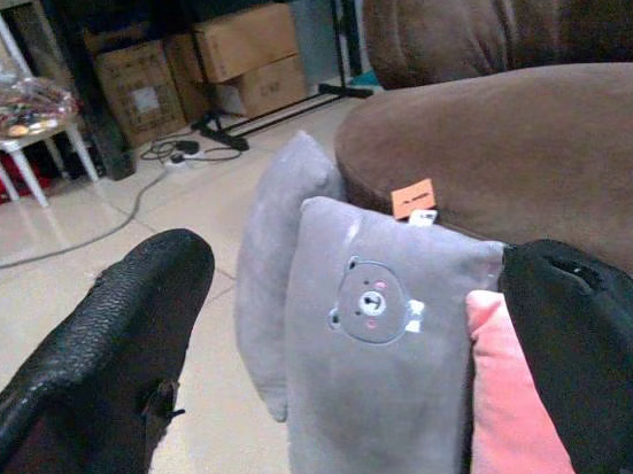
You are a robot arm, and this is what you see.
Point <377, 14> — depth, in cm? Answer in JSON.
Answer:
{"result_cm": 76.7}
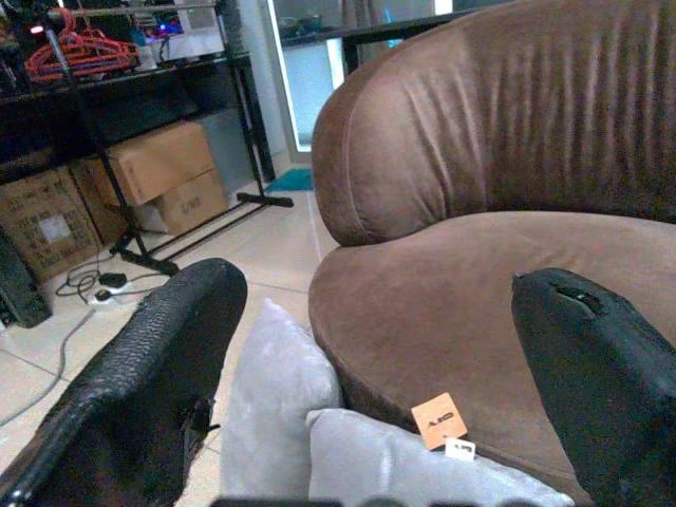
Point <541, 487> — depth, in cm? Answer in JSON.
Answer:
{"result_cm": 37.2}
